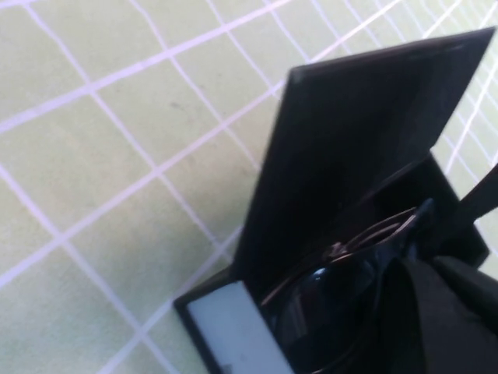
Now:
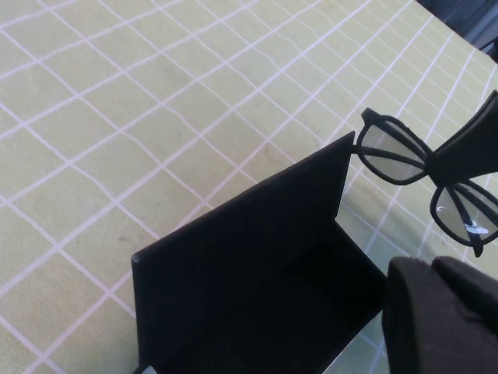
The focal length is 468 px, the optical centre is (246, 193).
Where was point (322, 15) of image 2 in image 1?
out of view
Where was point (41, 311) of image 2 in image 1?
[63, 171]
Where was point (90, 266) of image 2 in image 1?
[133, 129]
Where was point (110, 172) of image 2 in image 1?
[163, 12]
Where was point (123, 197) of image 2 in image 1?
[178, 51]
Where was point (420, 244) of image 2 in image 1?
hidden
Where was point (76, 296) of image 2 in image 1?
[113, 164]
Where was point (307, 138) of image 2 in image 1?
hidden
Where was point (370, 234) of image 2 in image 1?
hidden
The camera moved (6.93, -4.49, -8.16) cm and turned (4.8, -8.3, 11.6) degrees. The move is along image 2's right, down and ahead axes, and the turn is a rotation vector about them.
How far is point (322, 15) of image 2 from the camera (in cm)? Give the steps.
Match in image 1: out of view, so can't triangulate
Estimated depth ≈ 55.5 cm
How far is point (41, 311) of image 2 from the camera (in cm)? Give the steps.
Match in image 1: (63, 171)
Lens distortion: small
With the camera's turn undone = (63, 171) rotated by (-4.8, 8.3, -11.6) degrees = (140, 239)
Shift in x = 140 - 41 = 99 px
Pixels from centre = 140 - 246 = -106 px
Depth = (focal length * move right - pixels from centre * move ahead) / shift = (468 * 6.93 - (-106) * (-8.16)) / 99 = (3243.24 - 864.96) / 99 = 2378.28 / 99 = 24.0 cm
